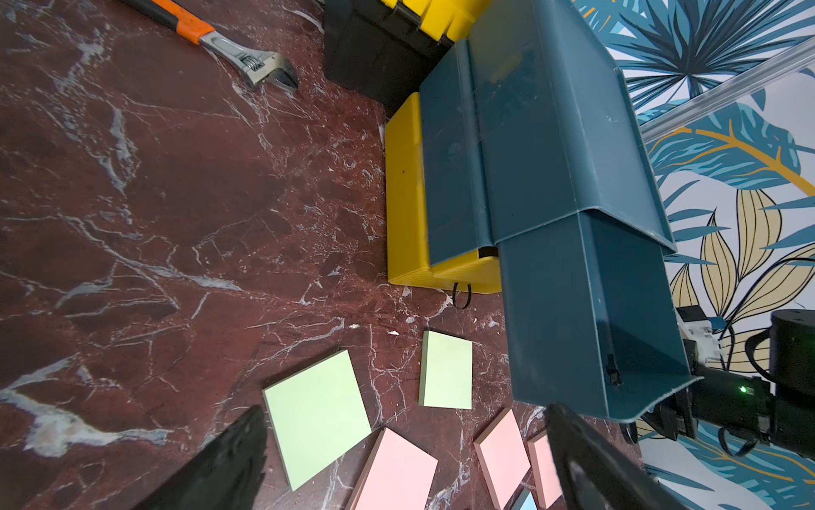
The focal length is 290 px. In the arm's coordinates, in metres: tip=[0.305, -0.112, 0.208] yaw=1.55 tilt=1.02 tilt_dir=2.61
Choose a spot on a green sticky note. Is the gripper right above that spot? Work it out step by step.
Green sticky note: at (318, 415)
Spot straight below the gripper: (263, 389)
Offset right in the image ≈ 0.047 m
Offset up in the image ≈ -0.020 m
Image right, in the arm's axes = (cos(yaw), sin(yaw)) = (cos(1.55), sin(1.55)) = (0.021, 1.000)
Image up, in the arm's axes = (-sin(yaw), cos(yaw)) = (-1.000, 0.021)
Move = offset right * image right + offset up * image up = 0.047 * (0.021, 1.000) + (-0.020) * (-1.000, 0.021) = (0.021, 0.047) m
Goal = tip + move = (0.305, -0.112) + (0.021, 0.047) = (0.326, -0.065) m
Length of the move = sqrt(0.021^2 + 0.047^2) = 0.051 m
Lined up (within 0.02 m)? 0.051 >= 0.02, so no
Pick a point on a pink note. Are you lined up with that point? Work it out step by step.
Pink note: at (499, 445)
Spot straight below the gripper: (263, 389)
Offset right in the image ≈ 0.294 m
Offset up in the image ≈ -0.070 m
Image right, in the arm's axes = (cos(yaw), sin(yaw)) = (cos(1.55), sin(1.55)) = (0.021, 1.000)
Image up, in the arm's axes = (-sin(yaw), cos(yaw)) = (-1.000, 0.021)
Move = offset right * image right + offset up * image up = 0.294 * (0.021, 1.000) + (-0.070) * (-1.000, 0.021) = (0.076, 0.293) m
Goal = tip + move = (0.305, -0.112) + (0.076, 0.293) = (0.381, 0.181) m
Length of the move = sqrt(0.076^2 + 0.293^2) = 0.303 m
Lined up (within 0.02 m)? 0.303 >= 0.02, so no
